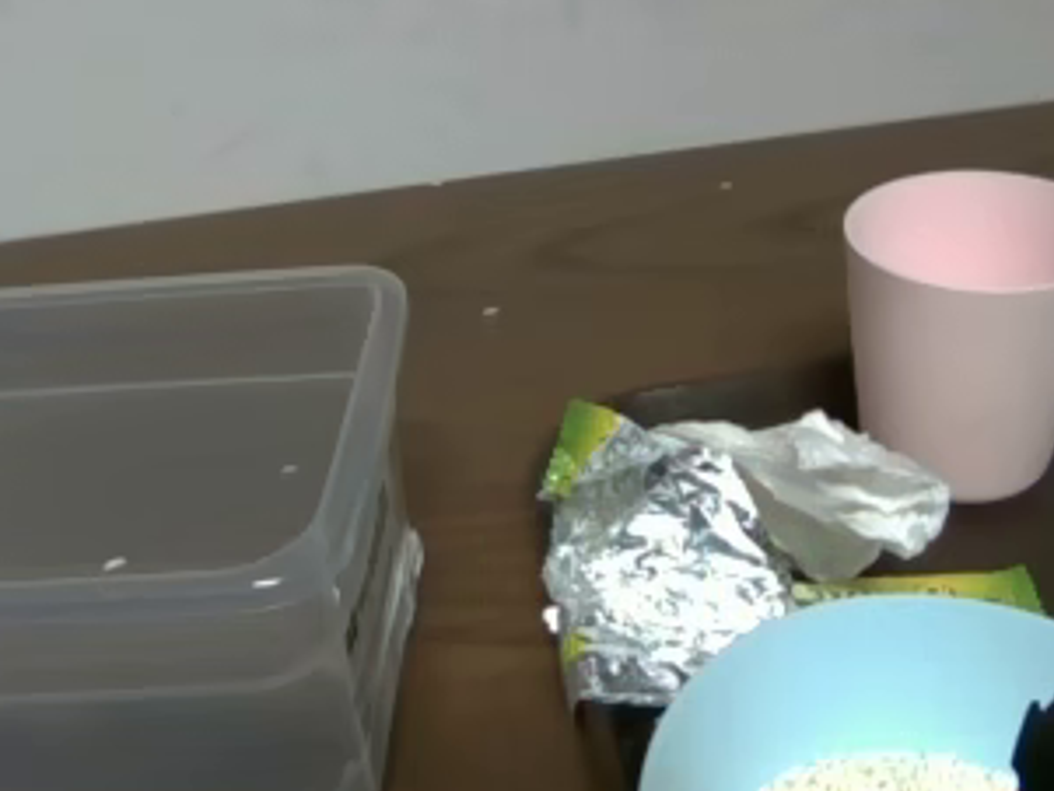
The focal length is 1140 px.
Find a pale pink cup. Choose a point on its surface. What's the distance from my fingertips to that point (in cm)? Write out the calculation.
Where the fingertips would meet: pixel (476, 757), depth ≈ 9.5 cm
Pale pink cup: pixel (982, 250), depth ≈ 35.6 cm
Forward = object depth - fingertip depth = 35.6 - 9.5 = 26.1 cm
Right of the fingertips ≈ 15.6 cm
Down from the fingertips ≈ -6.7 cm
Straight-line distance = sqrt(forward^2 + right^2 + down^2) = sqrt(26.1^2 + 15.6^2 + (-6.7)^2) = 31.1 cm
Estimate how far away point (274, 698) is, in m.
0.248
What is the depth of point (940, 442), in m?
0.336
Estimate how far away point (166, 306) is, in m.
0.331
